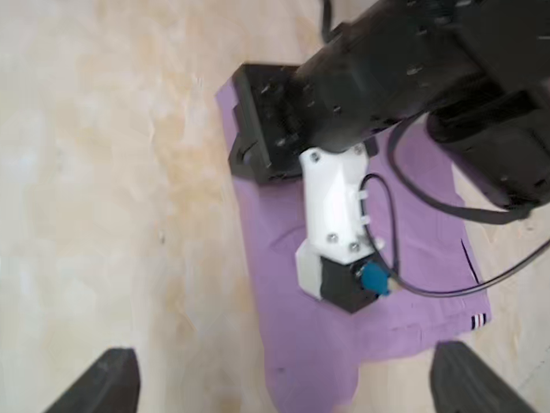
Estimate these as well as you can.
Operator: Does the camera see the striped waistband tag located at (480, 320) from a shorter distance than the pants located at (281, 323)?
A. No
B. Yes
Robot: A
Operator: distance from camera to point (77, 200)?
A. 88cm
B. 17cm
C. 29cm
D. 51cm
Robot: C
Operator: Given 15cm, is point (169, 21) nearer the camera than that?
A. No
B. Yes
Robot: A
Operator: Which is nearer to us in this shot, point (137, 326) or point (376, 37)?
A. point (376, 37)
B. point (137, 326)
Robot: A
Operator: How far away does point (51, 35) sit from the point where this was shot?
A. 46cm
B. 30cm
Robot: B
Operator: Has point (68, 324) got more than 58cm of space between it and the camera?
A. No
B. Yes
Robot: A
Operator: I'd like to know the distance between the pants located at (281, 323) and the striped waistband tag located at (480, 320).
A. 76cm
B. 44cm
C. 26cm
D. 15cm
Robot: C
